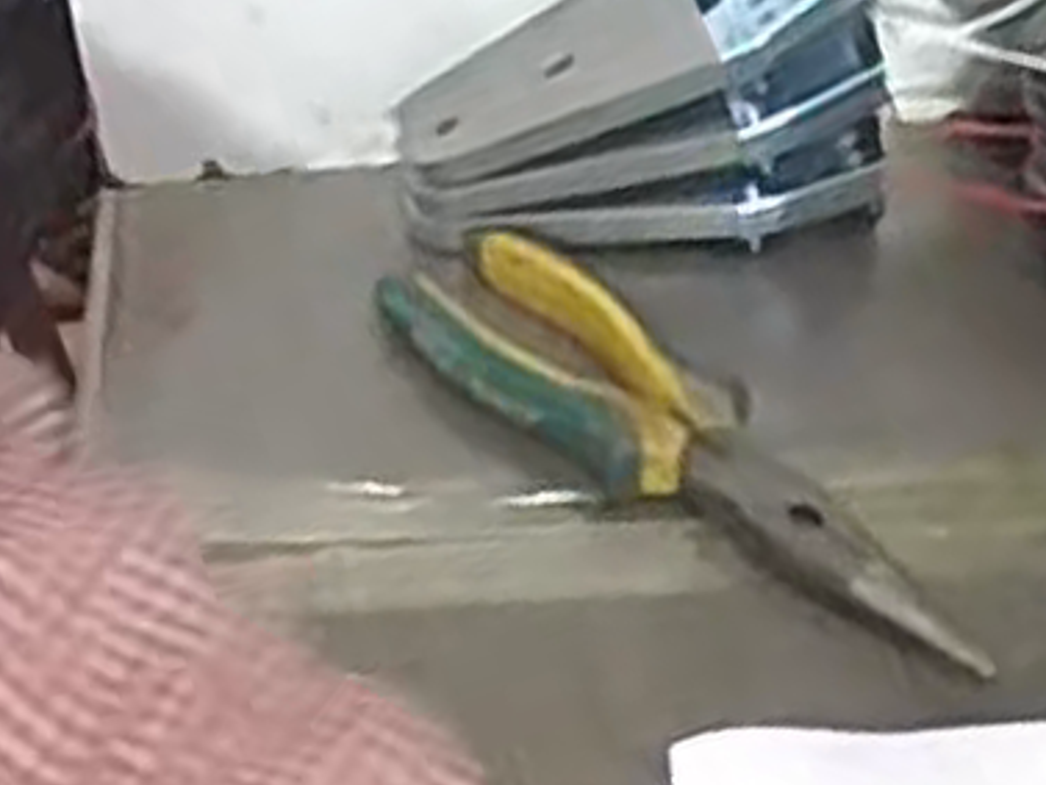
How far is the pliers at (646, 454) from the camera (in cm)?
51.5
